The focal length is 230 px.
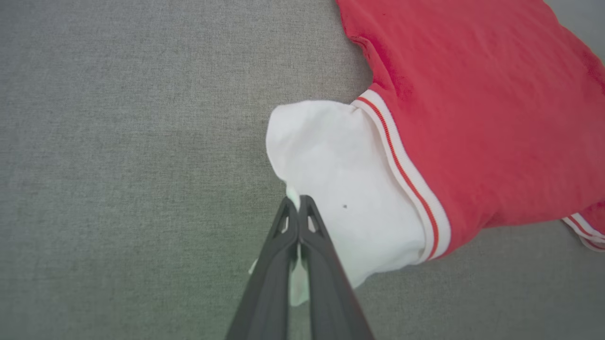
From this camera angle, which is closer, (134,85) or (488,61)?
(134,85)

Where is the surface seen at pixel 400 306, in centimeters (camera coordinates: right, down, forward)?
(6.1, 9.0, 14.1)

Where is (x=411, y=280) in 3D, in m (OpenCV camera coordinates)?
(0.070, 0.076, 0.145)

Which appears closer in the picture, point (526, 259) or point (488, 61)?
point (526, 259)

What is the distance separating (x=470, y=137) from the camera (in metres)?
0.173

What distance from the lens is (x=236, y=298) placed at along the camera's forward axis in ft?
0.433

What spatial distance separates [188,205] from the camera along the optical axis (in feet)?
0.451

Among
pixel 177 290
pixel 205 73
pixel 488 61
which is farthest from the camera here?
pixel 488 61

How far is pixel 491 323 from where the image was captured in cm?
14.4

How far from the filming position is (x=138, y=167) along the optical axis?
0.138m

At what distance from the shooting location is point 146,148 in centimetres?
14.2

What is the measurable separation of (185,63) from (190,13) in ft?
0.171

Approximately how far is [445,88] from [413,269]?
0.472ft

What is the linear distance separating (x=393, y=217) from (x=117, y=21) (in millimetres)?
242

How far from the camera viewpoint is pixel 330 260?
67 mm

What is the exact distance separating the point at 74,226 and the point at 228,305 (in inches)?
3.93

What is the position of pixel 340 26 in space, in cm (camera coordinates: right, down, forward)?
(3.3, -11.5, 19.6)

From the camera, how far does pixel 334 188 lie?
12.5 centimetres

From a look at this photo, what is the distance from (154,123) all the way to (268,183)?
0.083m

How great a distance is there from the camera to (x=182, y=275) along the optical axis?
130 millimetres

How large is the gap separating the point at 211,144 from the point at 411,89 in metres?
0.150

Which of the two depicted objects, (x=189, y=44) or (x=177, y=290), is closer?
(x=177, y=290)

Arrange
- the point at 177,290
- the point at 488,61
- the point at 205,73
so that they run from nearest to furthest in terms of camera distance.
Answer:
the point at 177,290
the point at 205,73
the point at 488,61
